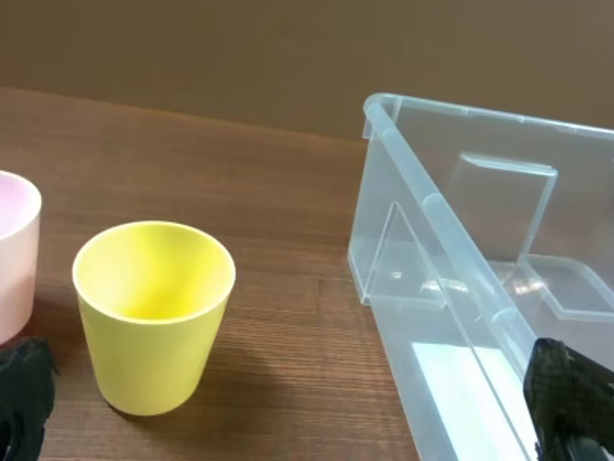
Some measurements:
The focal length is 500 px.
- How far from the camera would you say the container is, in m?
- 0.443 m
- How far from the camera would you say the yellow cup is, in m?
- 0.279 m
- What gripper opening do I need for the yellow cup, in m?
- 0.067 m
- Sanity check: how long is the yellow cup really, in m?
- 0.099 m
